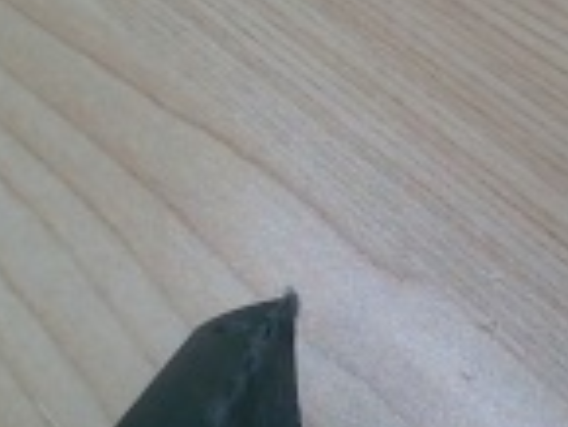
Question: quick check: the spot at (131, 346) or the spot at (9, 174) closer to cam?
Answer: spot at (131, 346)

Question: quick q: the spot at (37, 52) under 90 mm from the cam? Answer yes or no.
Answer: No.

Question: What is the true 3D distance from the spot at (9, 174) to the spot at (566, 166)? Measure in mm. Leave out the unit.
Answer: 87

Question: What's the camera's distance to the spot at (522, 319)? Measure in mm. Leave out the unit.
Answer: 113

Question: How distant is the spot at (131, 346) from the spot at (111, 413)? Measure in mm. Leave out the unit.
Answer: 10

